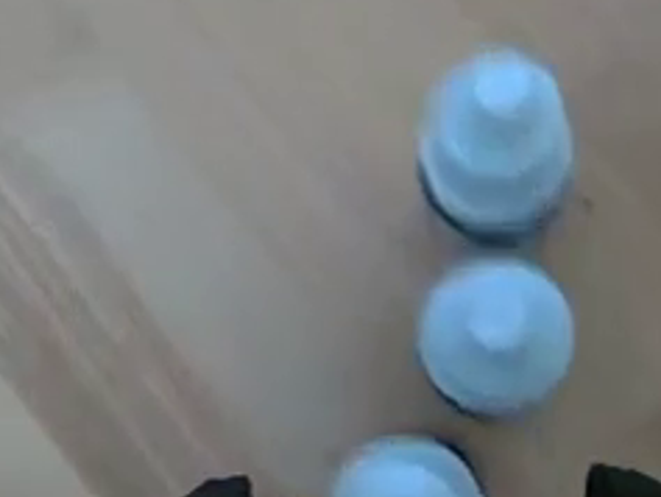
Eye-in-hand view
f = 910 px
Operator: Where along the depth axis is point (182, 208), counting from the camera?
Robot: 14.6 cm
Operator: Depth reading at point (458, 4)?
Robot: 14.5 cm
Operator: Would you say point (372, 202) or point (478, 202) is farther from the camera?
Robot: Point (372, 202)
Operator: What's the depth to point (15, 300)?
Robot: 14.7 cm
Operator: Tell me if point (238, 43) is beyond 24 cm from the camera. (yes/no)
Robot: No
